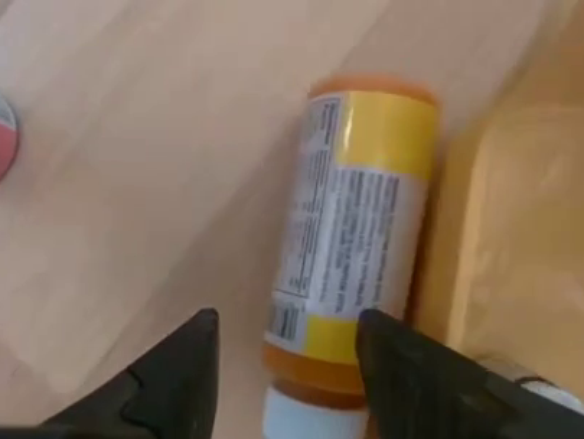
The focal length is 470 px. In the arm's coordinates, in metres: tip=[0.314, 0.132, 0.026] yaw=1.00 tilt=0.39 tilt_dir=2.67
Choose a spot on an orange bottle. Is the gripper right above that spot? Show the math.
Orange bottle: pixel (345, 260)
Where the gripper would land: (279, 332)
Error right in the picture ≈ 0.016 m
Error up in the picture ≈ 0.018 m
Picture right, in the arm's axes = (cos(yaw), sin(yaw)) = (cos(1.00), sin(1.00)) = (0.540, 0.841)
Picture up, in the arm's axes = (-sin(yaw), cos(yaw)) = (-0.841, 0.540)
Move = error right × picture right + error up × picture up = 0.016 × (0.540, 0.841) + 0.018 × (-0.841, 0.540) = (-0.006, 0.023) m
Goal = tip + move = (0.314, 0.132) + (-0.006, 0.023) = (0.308, 0.155) m
Distance to move = √((-0.006)² + 0.023²) = 0.024 m
Lined up (within 0.02 m)? 0.024 ≥ 0.02, so no
